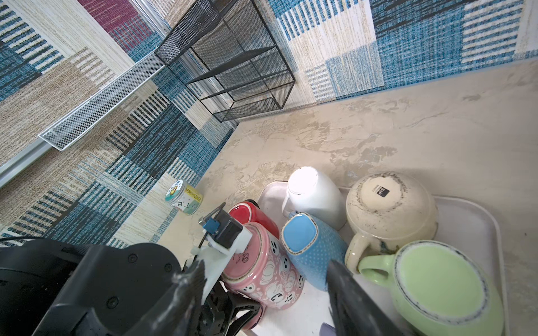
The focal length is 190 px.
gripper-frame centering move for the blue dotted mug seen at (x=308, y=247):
0.05 m right; 0.10 m down
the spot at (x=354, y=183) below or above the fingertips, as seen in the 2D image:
above
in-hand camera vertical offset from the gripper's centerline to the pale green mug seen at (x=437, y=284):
0.06 m down
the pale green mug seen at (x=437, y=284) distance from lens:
0.15 m
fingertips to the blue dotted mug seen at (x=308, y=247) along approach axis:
0.10 m
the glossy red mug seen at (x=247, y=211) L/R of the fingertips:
left
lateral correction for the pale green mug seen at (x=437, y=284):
right
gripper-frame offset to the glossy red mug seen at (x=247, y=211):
0.03 m left; 0.13 m down; 0.21 m forward
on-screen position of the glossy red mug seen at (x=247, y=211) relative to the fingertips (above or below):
above
